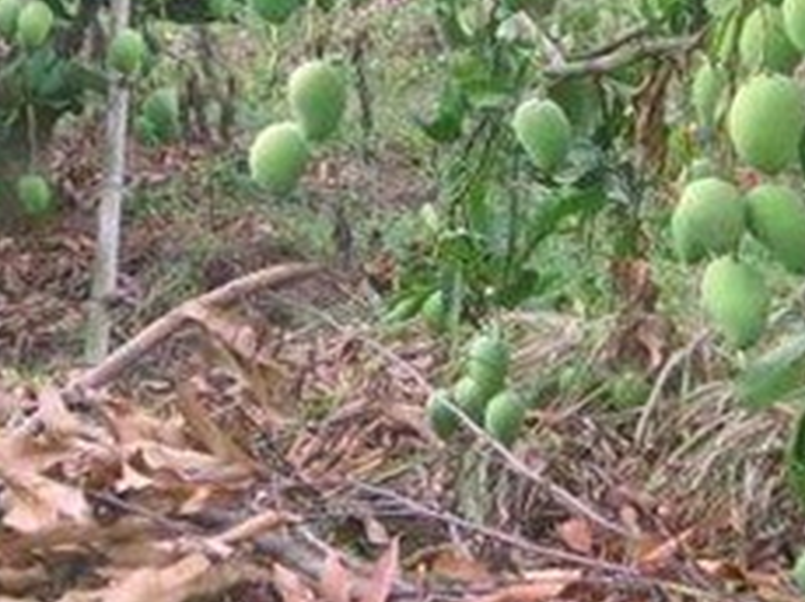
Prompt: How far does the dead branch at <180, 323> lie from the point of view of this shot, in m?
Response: about 3.402 m

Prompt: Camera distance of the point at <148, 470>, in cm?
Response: about 304.7 cm

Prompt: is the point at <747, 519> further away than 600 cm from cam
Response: no

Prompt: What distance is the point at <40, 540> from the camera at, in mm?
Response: about 2925 mm

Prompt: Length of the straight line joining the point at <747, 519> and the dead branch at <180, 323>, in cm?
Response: about 113.1 cm

